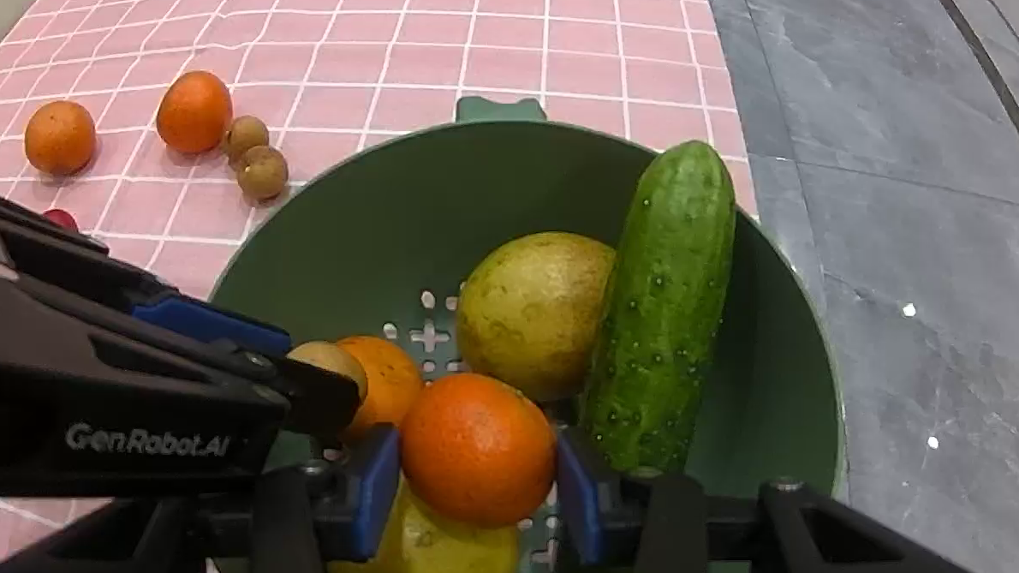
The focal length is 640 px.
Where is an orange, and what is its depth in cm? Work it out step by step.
Location: (476, 441)
Edge pixels: (414, 406), (545, 499)
Apparent size = √((545 - 414)² + (499 - 406)²) = 161 px
Physical size ≈ 3.6 cm
Depth = focal length · physical size / apparent size = 640 · 3.6 / 161 = 14.3 cm
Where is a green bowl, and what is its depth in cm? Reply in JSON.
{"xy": [376, 248], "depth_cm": 24.1}
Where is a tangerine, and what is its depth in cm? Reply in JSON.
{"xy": [57, 140], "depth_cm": 30.5}
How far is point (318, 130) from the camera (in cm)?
33.8
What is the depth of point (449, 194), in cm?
23.7
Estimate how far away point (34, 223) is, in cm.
14.6
